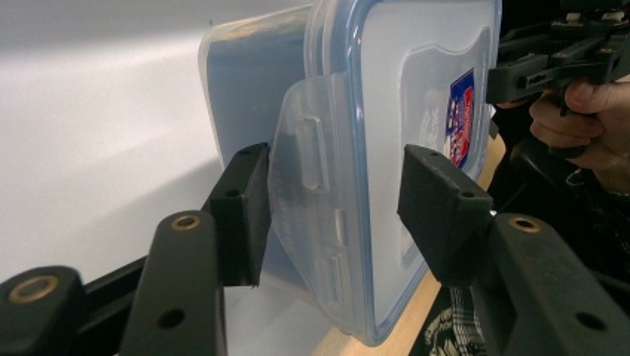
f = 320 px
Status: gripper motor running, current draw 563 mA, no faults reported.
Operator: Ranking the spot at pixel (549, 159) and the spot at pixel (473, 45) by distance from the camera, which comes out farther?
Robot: The spot at pixel (549, 159)
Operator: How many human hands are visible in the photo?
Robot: One hand.
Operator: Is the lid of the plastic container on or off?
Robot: The lid is on.
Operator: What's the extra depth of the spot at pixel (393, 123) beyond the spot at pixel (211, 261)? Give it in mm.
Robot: 72 mm
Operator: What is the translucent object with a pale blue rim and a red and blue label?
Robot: It is a plastic storage container with a lid.
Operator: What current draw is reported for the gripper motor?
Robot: 563 mA.
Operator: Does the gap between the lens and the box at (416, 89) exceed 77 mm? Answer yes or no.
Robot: Yes
